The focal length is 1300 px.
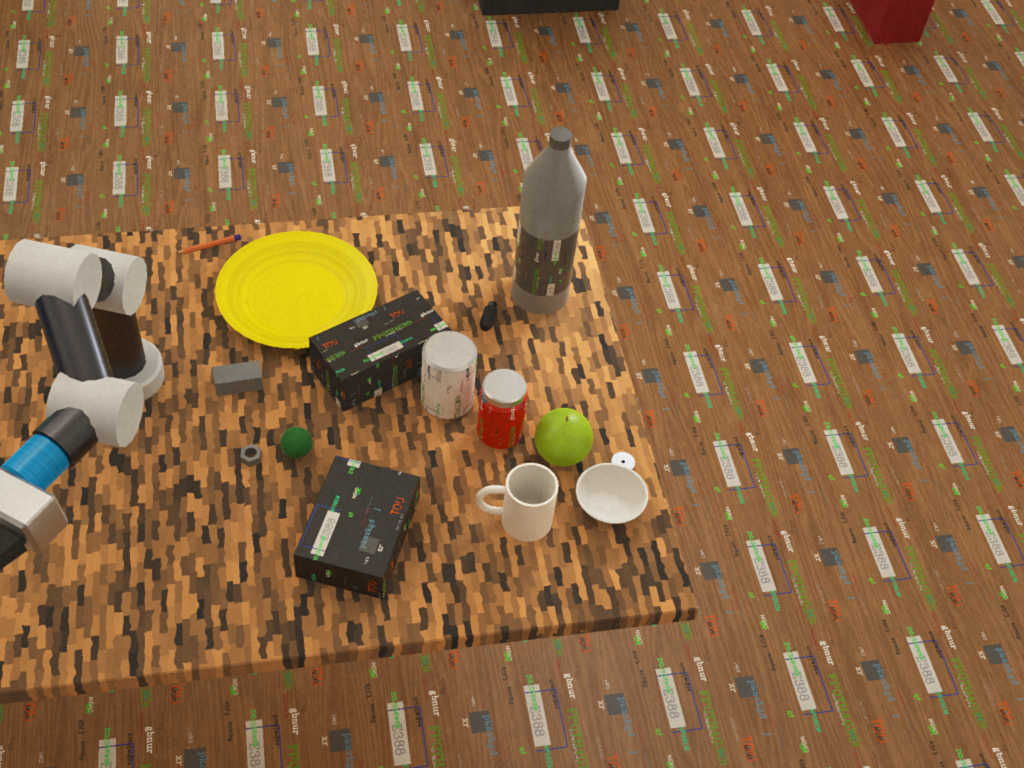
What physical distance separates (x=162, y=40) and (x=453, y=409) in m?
2.066

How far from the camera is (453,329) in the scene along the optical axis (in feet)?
6.297

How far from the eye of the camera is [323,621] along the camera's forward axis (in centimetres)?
160.3

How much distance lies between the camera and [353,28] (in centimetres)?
352.2

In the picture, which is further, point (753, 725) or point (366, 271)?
point (753, 725)

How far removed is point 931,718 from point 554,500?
110.3cm

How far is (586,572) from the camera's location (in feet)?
5.495

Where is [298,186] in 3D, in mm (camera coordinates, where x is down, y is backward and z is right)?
(-474, -3117, -512)

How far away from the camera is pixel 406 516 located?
165.3 cm

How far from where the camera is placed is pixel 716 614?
97.06 inches

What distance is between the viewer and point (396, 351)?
1.792 metres

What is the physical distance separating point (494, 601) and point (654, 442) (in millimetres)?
1130

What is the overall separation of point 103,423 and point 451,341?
0.493m

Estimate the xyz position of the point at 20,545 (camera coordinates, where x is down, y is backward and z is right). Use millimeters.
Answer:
(170, -1366, -517)

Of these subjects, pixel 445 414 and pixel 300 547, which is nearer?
pixel 300 547

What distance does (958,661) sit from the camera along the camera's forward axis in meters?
2.440

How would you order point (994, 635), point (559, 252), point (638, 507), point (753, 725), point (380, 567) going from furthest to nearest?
point (994, 635), point (753, 725), point (559, 252), point (638, 507), point (380, 567)
